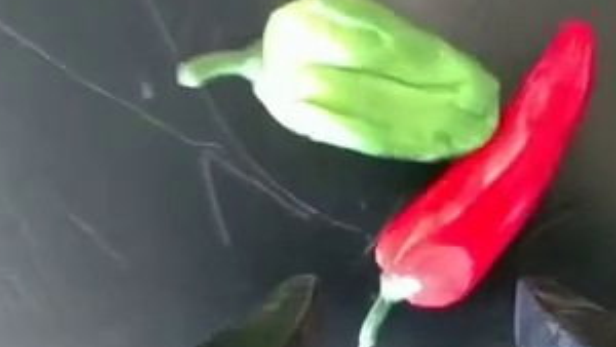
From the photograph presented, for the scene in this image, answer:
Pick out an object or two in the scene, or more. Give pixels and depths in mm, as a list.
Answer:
- green pepper [370,74]: 100 mm
- red chili [495,187]: 99 mm

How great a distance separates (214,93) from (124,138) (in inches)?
0.77

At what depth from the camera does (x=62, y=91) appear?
0.432 feet

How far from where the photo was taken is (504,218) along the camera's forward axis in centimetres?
10.0

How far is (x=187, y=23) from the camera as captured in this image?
0.13 m

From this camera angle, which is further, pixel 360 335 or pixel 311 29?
pixel 360 335

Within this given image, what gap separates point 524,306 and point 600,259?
0.03m

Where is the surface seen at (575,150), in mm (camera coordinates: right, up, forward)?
(47, 4, 114)

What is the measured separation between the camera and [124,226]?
13.0cm

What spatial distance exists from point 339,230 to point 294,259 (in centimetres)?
1.0

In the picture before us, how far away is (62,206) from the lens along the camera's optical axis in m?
0.13

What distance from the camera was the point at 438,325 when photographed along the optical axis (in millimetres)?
120

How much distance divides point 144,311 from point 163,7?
0.189ft

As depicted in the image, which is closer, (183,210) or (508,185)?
(508,185)

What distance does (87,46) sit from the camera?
130mm

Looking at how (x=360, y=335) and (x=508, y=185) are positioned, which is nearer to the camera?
(x=508, y=185)

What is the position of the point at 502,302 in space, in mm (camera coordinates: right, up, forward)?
(35, -23, 117)

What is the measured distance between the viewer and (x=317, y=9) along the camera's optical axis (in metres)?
0.10
